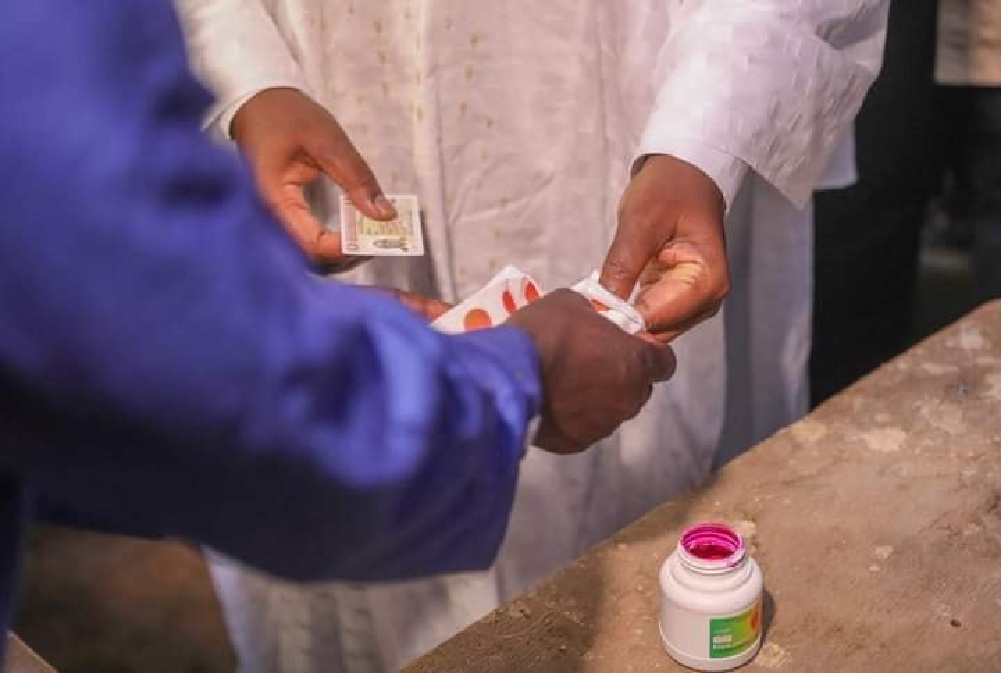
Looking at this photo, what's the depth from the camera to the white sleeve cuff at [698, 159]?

roughly 1.51 metres

